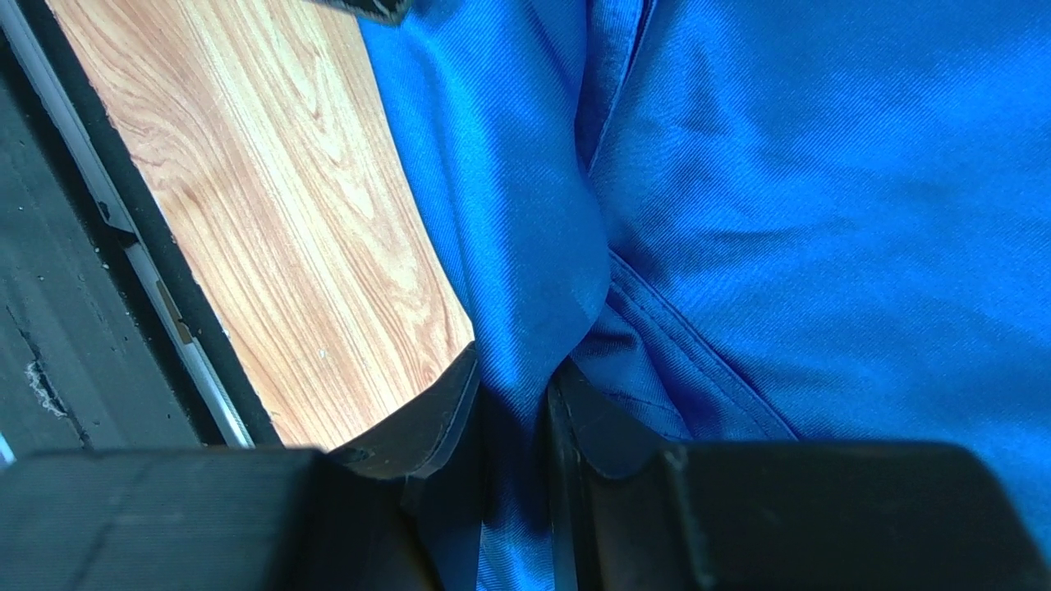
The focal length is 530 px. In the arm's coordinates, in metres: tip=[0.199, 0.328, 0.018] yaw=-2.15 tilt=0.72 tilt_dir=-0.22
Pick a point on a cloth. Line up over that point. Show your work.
Cloth: at (732, 179)
Where the gripper would land: (524, 347)
Offset right in the picture ≈ 0.053 m
Offset up in the picture ≈ 0.048 m
Picture right, in the arm's axes = (cos(yaw), sin(yaw)) = (cos(-2.15), sin(-2.15)) = (-0.547, -0.837)
Picture up, in the arm's axes = (-sin(yaw), cos(yaw)) = (0.837, -0.547)
Move = offset right × picture right + offset up × picture up = 0.053 × (-0.547, -0.837) + 0.048 × (0.837, -0.547) = (0.011, -0.071) m
New position = tip + move = (0.199, 0.328) + (0.011, -0.071) = (0.210, 0.257) m
Distance to move = √(0.011² + (-0.071)²) = 0.072 m
Lined up already (within 0.02 m)? 0.072 ≥ 0.02, so no
